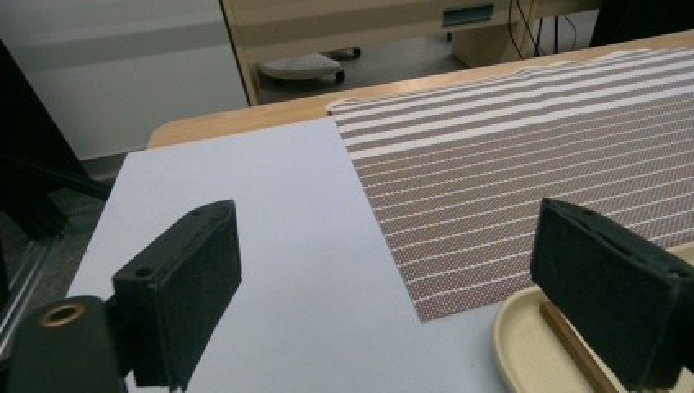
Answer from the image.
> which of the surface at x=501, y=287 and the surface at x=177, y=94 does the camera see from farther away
surface at x=177, y=94
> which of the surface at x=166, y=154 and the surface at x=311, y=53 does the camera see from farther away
surface at x=311, y=53
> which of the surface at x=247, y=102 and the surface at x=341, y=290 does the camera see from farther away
surface at x=247, y=102
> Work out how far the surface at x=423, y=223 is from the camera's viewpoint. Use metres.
0.239
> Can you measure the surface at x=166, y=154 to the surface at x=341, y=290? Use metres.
0.228
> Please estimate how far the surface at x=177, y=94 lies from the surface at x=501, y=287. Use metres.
1.359
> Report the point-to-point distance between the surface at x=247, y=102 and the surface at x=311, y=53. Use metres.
0.308
